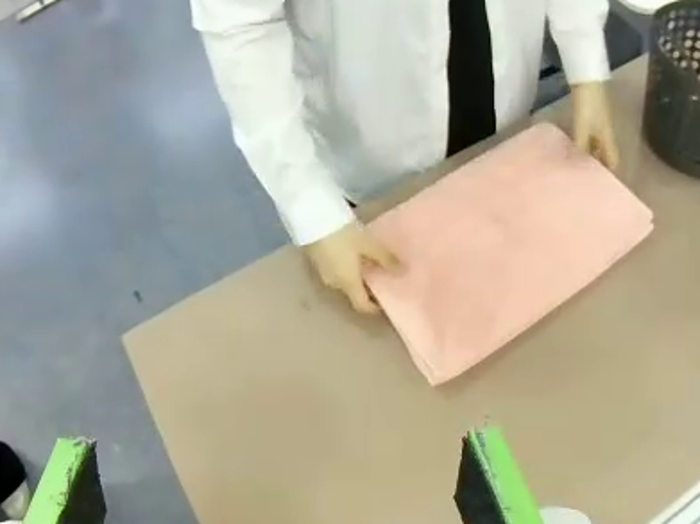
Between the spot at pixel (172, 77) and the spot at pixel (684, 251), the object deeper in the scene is the spot at pixel (172, 77).
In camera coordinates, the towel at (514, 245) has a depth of 0.88 metres.
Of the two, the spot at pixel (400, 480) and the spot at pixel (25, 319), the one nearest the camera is the spot at pixel (400, 480).
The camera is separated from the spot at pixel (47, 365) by 1.86 metres.
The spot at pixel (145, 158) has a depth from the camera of 2.24 metres.
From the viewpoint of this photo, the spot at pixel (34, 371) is 1.86 metres away.
